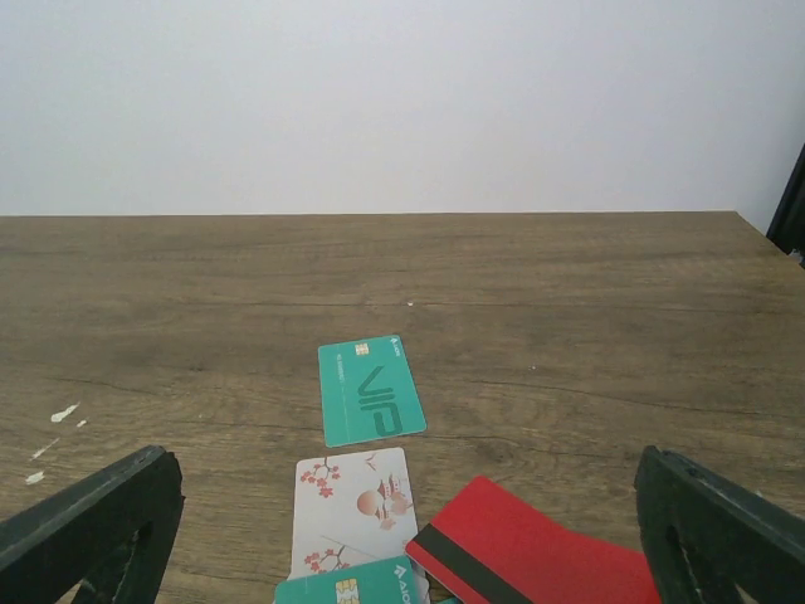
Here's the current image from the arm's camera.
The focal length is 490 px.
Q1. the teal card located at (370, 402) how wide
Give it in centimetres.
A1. 5.4

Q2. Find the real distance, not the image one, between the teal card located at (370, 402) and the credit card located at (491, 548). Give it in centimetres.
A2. 10.5

